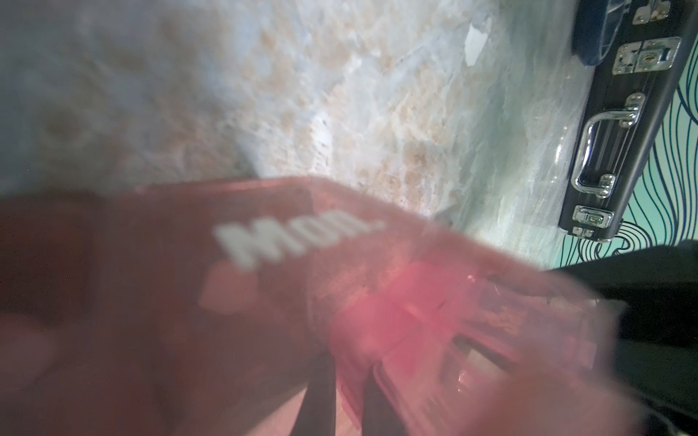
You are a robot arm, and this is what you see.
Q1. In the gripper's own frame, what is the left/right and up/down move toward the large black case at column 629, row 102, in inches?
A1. 12.2 in to the right and 3.0 in up

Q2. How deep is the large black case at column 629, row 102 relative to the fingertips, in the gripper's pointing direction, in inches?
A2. 9.0 in

